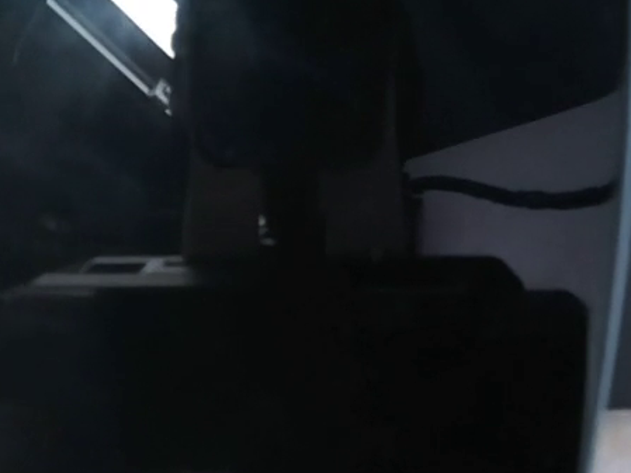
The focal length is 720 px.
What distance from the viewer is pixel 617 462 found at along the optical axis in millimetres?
266

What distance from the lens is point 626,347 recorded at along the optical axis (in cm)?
27.3

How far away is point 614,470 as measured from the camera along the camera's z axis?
26.4 cm

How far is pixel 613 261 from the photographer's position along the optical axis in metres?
0.282

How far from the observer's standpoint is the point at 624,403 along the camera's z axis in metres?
0.265

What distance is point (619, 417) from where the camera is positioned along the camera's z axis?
10.68 inches
